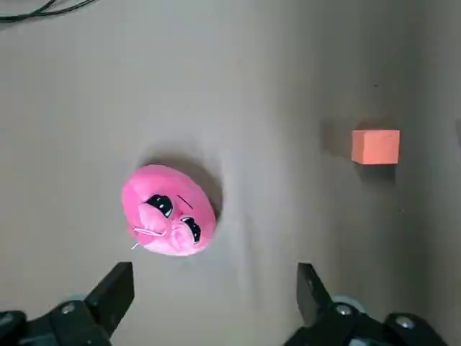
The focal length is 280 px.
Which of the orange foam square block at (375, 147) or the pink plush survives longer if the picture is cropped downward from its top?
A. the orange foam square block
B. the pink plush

B.

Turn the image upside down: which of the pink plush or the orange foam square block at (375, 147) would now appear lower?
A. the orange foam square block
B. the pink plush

A.

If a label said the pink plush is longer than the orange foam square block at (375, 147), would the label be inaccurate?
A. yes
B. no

B.

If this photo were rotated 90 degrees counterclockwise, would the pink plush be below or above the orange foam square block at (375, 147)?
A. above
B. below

B.

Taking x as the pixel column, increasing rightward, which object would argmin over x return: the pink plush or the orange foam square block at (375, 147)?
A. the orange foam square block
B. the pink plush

B.

